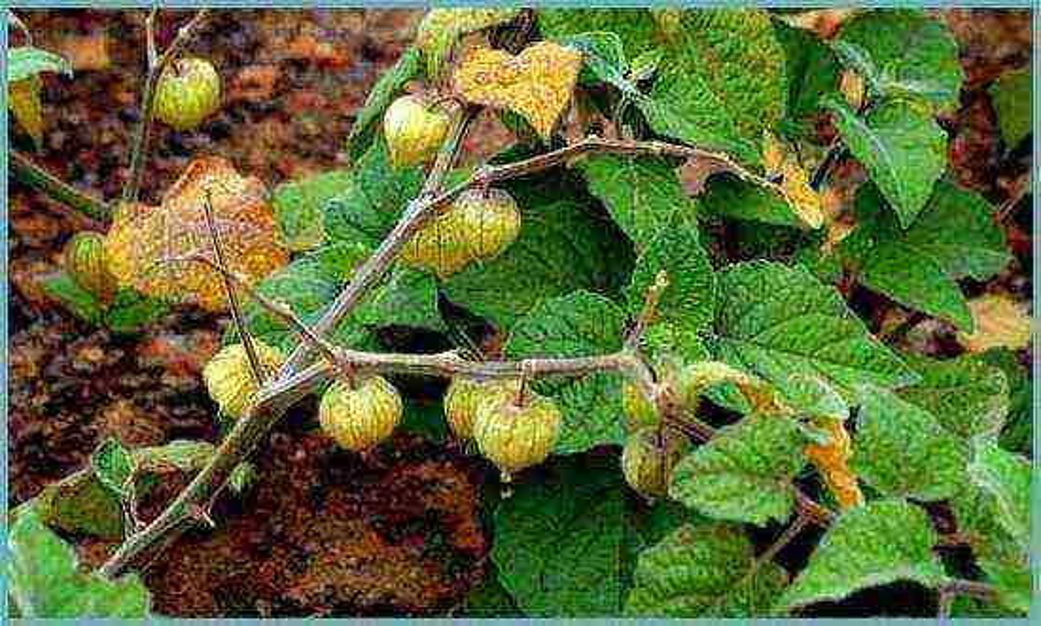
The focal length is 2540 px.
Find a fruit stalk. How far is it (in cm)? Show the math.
Location: (150, 95)
Opposite edges: (123, 201), (199, 10)
Size in pixels = sqrt((199 - 123)^2 + (201 - 10)^2) = 206 px
Physical size ≈ 9.3 cm
Depth = focal length * physical size / size in pixels = 2540 * 9.3 / 206 = 114.7 cm
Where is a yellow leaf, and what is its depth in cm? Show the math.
Location: (194, 235)
Opposite edges: (110, 265), (269, 208)
Size in pixels = sqrt((269 - 110)^2 + (265 - 208)^2) = 169 px
Physical size ≈ 7.2 cm
Depth = focal length * physical size / size in pixels = 2540 * 7.2 / 169 = 108.2 cm
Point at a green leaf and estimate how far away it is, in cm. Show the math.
Location: (797, 330)
Opposite edges: (718, 292), (911, 382)
Size in pixels = sqrt((911 - 718)^2 + (382 - 292)^2) = 213 px
Physical size ≈ 8.3 cm
Depth = focal length * physical size / size in pixels = 2540 * 8.3 / 213 = 99.0 cm
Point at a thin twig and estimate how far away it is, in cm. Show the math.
Location: (402, 364)
Opposite edges: (101, 568), (697, 148)
Size in pixels = sqrt((697 - 101)^2 + (568 - 148)^2) = 729 px
Physical size ≈ 27.8 cm
Depth = focal length * physical size / size in pixels = 2540 * 27.8 / 729 = 96.9 cm
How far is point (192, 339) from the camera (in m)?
1.29
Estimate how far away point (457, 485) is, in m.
1.21
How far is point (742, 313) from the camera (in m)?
1.00
